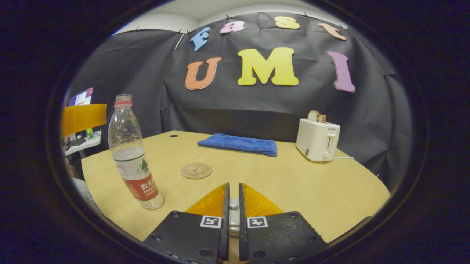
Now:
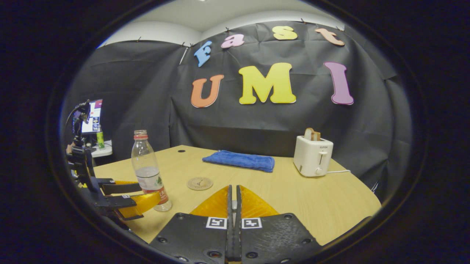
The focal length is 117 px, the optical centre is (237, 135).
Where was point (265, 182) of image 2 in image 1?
[270, 167]
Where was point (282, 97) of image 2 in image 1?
[284, 79]
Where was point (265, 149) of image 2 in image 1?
[265, 133]
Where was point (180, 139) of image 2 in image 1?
[172, 125]
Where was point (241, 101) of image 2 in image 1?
[239, 82]
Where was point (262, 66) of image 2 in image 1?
[263, 50]
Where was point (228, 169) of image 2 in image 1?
[227, 154]
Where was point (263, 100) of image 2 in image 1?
[263, 81]
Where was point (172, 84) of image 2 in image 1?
[166, 68]
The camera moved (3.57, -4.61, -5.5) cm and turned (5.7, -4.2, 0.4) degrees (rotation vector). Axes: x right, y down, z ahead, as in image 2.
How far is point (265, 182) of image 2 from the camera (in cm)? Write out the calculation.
In image 1: (270, 167)
Lens distortion: too large to triangulate
Depth ≈ 38.7 cm
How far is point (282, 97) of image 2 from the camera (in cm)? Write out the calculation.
In image 1: (284, 79)
Lens distortion: too large to triangulate
Depth ≈ 59.4 cm
